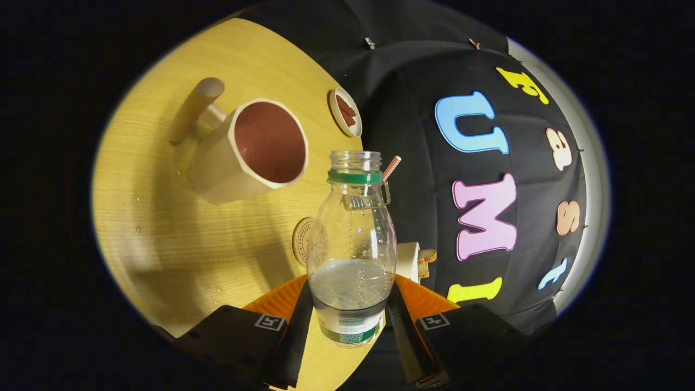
Input: Tell me by how much the spot at 431,170 is farther from the camera than the small white dish at 345,112. Answer in centimetres. Leave out the unit.
Output: 8.9
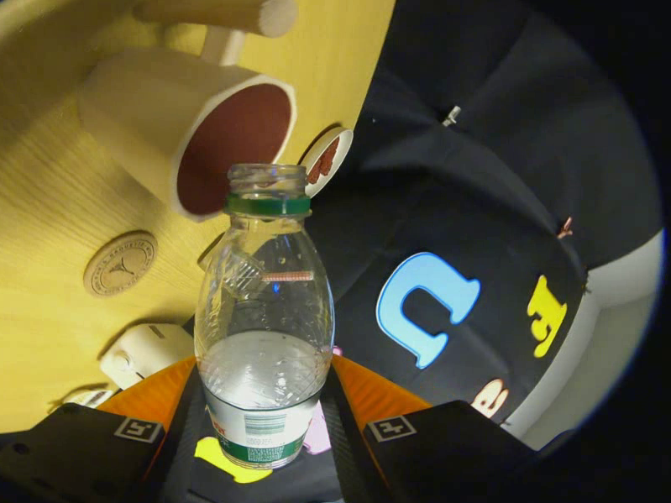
Input: Tell me by how much the spot at 453,259 is farther from the camera than the round wooden coaster at 120,264. Answer in centimetres. Leave out the unit.
Output: 59.3
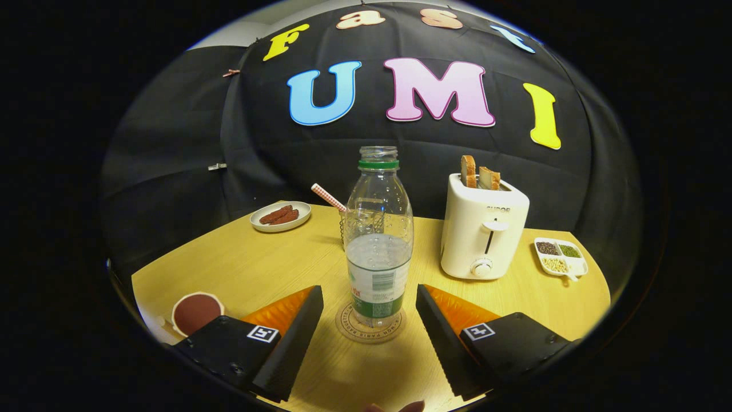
Input: Tell me by how much the yellow counter at 274,262 is farther from the camera than the bottle at 378,240. Answer in centimetres. Leave out the unit.
Output: 19.3
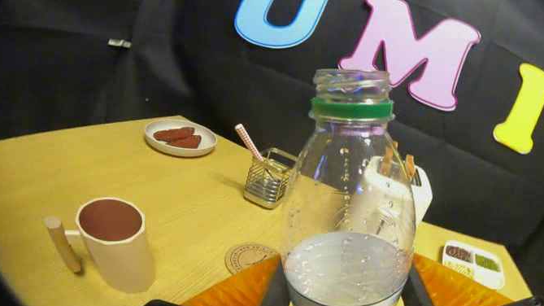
Input: Tell me by how much the small plate at 180,137 is farther from the camera than the small tray at 473,262. Answer in centimetres. Leave out the unit.
Output: 29.8
